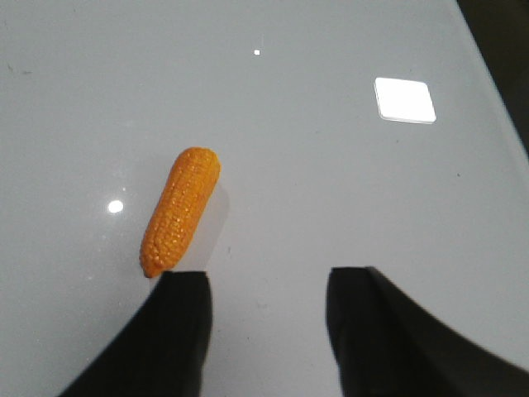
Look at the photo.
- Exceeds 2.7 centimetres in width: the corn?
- yes
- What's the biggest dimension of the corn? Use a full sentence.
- Measured along its longest side, the corn is about 13 centimetres.
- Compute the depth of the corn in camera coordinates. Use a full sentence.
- The picture puts the corn at a depth of 37 centimetres.
